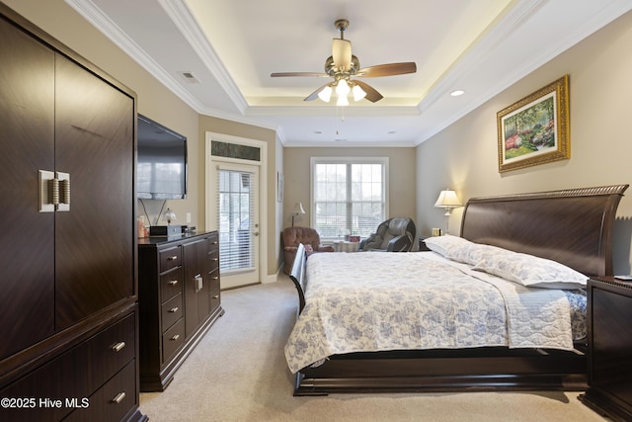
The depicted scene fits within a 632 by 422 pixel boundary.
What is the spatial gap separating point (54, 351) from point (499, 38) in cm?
354

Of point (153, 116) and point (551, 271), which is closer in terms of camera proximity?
point (551, 271)

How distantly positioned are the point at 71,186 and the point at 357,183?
5668mm

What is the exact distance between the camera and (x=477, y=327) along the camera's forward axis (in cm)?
200

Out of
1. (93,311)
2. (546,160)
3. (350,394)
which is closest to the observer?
(93,311)

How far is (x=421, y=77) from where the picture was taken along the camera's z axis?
3.98m

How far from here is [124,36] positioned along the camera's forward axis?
249cm

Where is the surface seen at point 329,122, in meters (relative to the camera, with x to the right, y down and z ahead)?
(0.21, -1.43, 4.84)

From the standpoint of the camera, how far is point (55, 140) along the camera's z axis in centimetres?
118

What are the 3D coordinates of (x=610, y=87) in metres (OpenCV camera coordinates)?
(2.10, -0.88, 2.15)

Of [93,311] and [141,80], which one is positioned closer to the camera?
[93,311]

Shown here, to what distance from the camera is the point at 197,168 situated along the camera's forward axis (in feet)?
14.0

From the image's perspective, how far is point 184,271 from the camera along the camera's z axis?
2557 millimetres

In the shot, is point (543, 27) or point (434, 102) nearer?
point (543, 27)

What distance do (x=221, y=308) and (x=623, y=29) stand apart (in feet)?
14.2

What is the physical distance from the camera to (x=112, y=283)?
1525 mm

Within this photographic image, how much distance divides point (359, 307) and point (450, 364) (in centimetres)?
77

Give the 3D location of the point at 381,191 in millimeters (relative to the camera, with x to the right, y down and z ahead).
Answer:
(1429, -430, 6543)

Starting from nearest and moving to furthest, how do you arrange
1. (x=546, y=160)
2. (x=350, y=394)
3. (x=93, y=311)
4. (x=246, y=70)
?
(x=93, y=311)
(x=350, y=394)
(x=546, y=160)
(x=246, y=70)

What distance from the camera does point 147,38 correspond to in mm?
2527

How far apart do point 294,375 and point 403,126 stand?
167 inches

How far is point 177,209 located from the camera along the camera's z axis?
144 inches

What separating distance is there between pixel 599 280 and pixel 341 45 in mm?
2455
